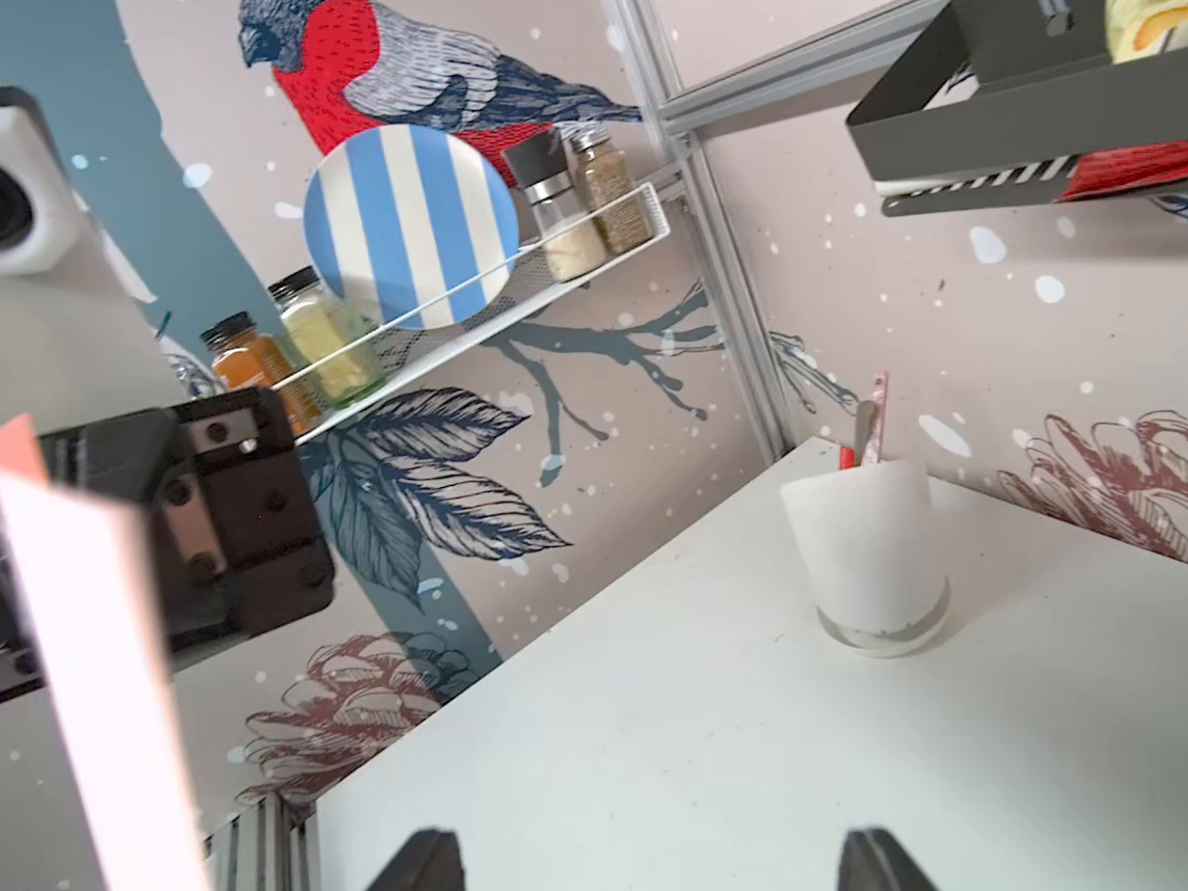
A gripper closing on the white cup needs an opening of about 11cm.
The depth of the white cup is 52cm.
